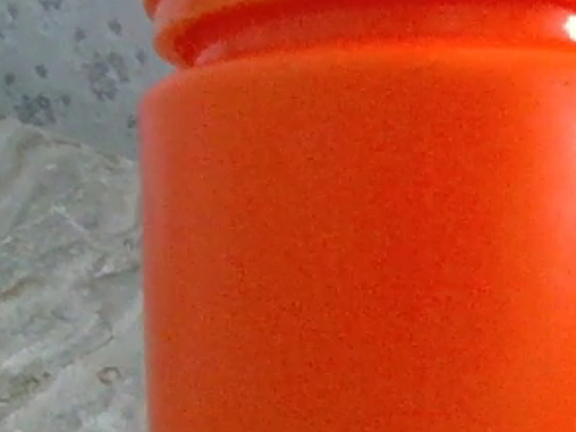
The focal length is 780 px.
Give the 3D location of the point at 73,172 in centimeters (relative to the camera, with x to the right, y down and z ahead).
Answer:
(-16.5, -3.4, 64.7)

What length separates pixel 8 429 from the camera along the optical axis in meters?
0.43

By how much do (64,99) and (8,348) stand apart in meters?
0.34

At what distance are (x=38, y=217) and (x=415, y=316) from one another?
22.39 inches

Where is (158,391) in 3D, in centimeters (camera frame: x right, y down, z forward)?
(-1.0, 1.4, 6.2)

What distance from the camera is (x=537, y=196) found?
0.159 ft

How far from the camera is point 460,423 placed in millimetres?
50

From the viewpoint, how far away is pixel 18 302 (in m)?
0.51

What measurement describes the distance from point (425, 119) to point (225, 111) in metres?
0.01

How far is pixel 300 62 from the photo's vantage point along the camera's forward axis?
0.05m

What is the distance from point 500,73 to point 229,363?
2.7cm

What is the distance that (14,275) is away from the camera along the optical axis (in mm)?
532

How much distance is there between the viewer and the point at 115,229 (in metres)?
0.60

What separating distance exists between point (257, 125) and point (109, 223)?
56.5 cm

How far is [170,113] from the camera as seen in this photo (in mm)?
58

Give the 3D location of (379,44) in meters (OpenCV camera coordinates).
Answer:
(0.006, -0.011, 0.051)

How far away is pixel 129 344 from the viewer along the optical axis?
0.51m
